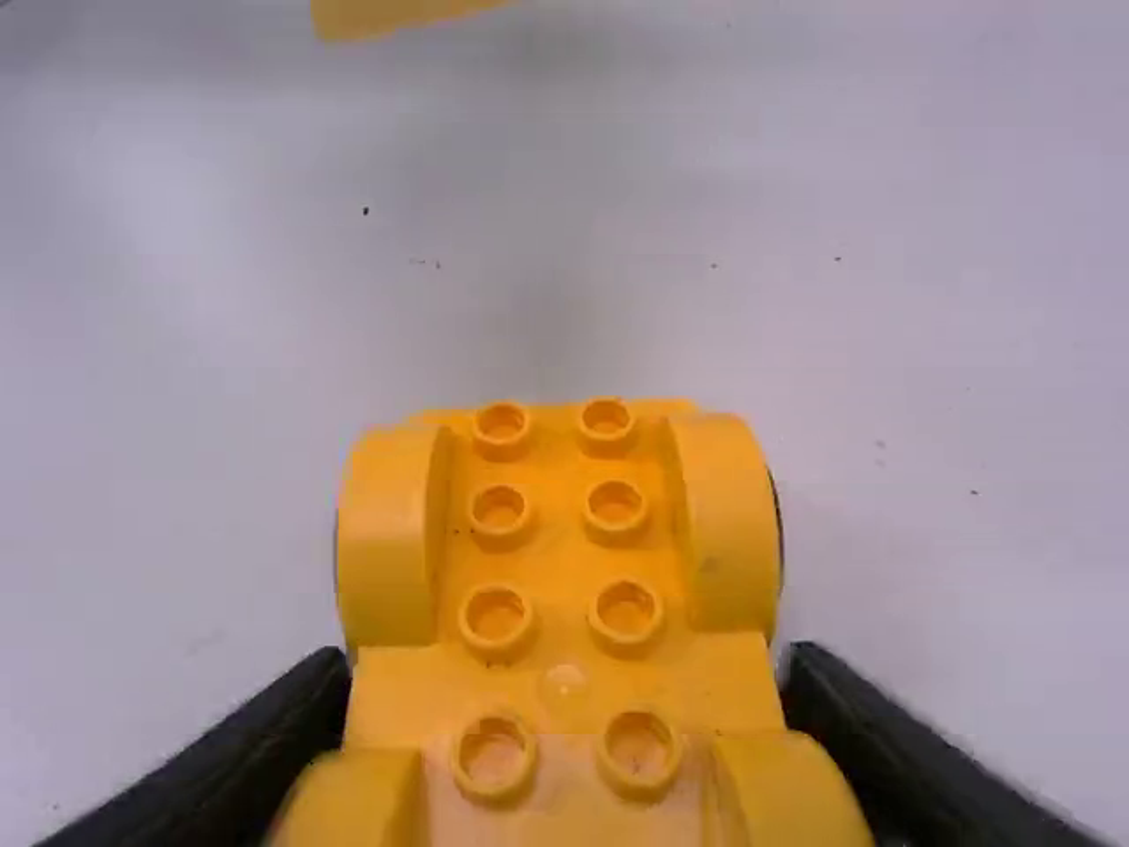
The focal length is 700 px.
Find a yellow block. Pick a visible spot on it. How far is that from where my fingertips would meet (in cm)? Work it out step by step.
Where the fingertips would meet: at (571, 685), depth ~ 9.5 cm
Yellow block: at (558, 572), depth ~ 8.8 cm
Ahead = object depth - fingertip depth = 8.8 - 9.5 = -0.7 cm
Right of the fingertips ~ -0.2 cm
Down from the fingertips ~ -1.7 cm
Straight-line distance = sqrt(ahead**2 + right**2 + down**2) = sqrt((-0.7)**2 + (-0.2)**2 + (-1.7)**2) = 1.8 cm
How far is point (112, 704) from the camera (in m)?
0.10
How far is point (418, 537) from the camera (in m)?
0.08
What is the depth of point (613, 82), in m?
0.24
